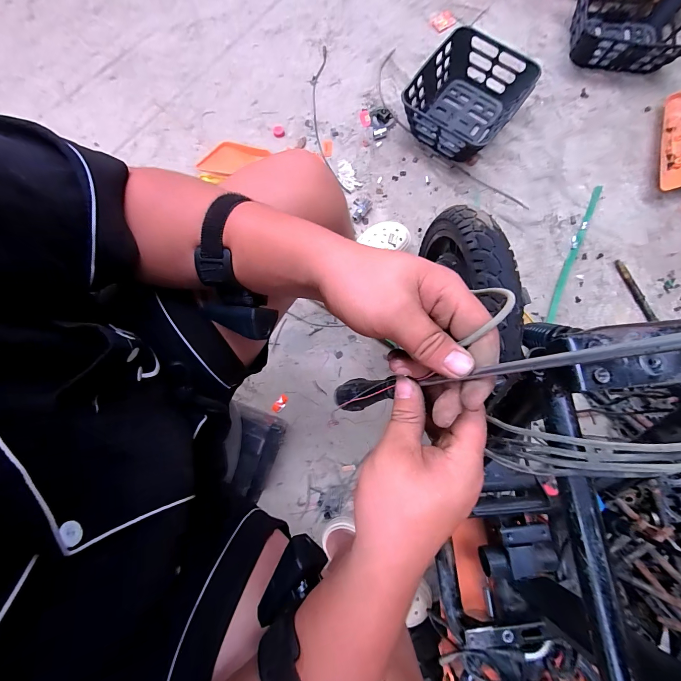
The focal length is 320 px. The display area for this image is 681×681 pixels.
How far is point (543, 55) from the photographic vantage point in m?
1.063

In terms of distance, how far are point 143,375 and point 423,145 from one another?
3.251 ft

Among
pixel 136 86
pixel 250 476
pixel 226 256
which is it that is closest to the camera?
pixel 226 256

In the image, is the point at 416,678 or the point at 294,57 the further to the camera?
the point at 294,57

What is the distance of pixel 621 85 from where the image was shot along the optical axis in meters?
1.031

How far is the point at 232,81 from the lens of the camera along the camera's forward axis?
0.988m

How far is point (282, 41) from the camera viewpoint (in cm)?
102.1

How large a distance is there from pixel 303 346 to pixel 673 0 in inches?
63.42

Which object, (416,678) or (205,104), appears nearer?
(416,678)

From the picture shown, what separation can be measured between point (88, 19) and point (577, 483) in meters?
1.648

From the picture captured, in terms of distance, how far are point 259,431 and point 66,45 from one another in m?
1.342

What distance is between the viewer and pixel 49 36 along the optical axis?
1001mm

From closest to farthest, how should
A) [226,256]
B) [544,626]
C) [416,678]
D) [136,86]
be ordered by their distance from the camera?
[226,256] → [416,678] → [544,626] → [136,86]

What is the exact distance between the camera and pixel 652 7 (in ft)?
3.462

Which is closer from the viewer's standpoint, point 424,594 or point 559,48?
point 424,594

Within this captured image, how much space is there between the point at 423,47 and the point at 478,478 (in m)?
1.367

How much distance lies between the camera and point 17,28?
1024 millimetres

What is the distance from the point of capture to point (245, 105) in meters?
0.980

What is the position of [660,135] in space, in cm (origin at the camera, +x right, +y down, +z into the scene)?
(98.5, -63.0, 97.4)

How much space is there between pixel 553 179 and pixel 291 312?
2.876ft

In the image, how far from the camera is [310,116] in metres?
0.972

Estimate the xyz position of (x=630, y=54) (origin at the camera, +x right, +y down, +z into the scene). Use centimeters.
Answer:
(88.7, -87.5, 96.8)

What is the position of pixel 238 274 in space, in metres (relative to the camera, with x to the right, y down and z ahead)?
(-0.083, -0.054, 0.256)
